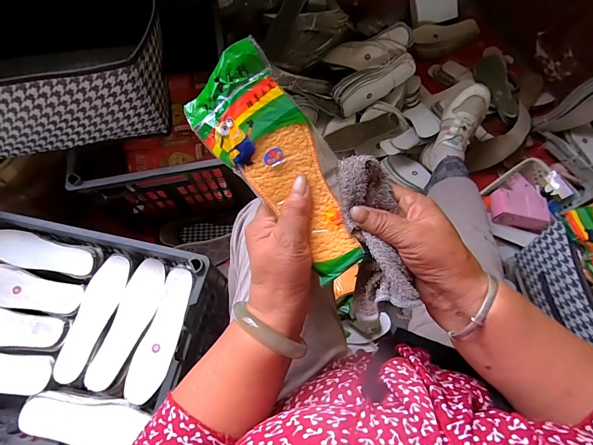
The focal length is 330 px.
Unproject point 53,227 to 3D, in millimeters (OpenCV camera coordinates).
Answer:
(-445, 9, 612)

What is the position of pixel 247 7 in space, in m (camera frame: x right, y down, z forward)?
(-0.141, -0.613, 0.955)

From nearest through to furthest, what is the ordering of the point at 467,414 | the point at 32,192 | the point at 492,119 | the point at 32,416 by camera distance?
the point at 467,414
the point at 32,416
the point at 32,192
the point at 492,119

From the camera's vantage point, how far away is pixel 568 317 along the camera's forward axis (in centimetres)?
55.3

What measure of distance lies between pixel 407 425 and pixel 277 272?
0.14m

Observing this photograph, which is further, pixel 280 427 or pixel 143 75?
pixel 143 75

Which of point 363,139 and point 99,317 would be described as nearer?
point 99,317

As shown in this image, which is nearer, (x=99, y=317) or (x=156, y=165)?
(x=99, y=317)

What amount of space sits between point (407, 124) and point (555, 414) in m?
0.82

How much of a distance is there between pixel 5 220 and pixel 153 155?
14.23 inches

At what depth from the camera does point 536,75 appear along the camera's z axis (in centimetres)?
104.4

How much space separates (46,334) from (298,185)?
594mm

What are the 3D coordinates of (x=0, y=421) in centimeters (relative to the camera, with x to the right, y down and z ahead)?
(-48.9, 32.9, 55.3)

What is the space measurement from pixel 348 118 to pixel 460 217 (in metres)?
0.46

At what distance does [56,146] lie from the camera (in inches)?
25.99

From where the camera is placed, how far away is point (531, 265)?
663mm

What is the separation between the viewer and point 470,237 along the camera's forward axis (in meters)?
0.60

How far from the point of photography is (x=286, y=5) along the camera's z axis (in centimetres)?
93.6

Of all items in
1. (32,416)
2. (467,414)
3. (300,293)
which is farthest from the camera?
(32,416)

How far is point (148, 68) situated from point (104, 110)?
0.358 ft

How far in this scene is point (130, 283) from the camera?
62.2 centimetres

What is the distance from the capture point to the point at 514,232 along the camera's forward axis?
2.484 ft

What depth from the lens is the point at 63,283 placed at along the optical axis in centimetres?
63.8
